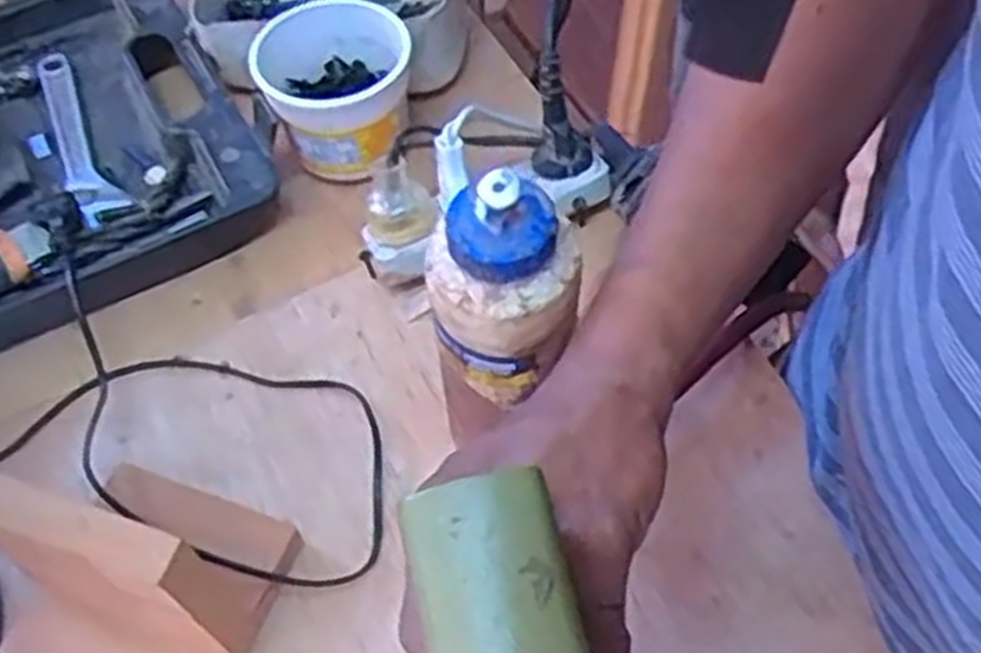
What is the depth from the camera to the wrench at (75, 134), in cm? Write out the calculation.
Edge pixels: (39, 60), (112, 216)
True size across the view ≈ 11.1 cm
Size in the image = sqrt((112 - 39)^2 + (216 - 60)^2) = 172 px
Focal length ≈ 1030 px
Depth = focal length * true size / size in the image = 1030 * 11.1 / 172 = 66.5 cm
